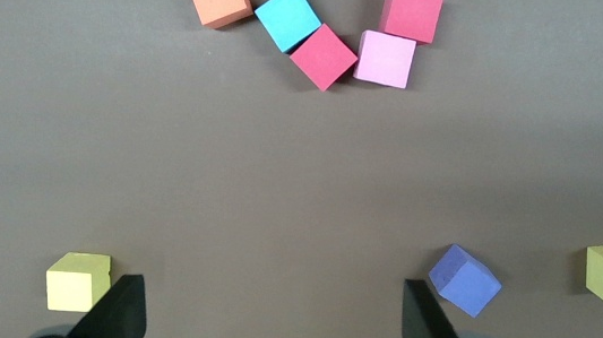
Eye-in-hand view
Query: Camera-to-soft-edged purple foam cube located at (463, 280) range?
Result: 23 inches.
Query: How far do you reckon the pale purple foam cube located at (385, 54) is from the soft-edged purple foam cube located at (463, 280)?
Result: 12 inches.
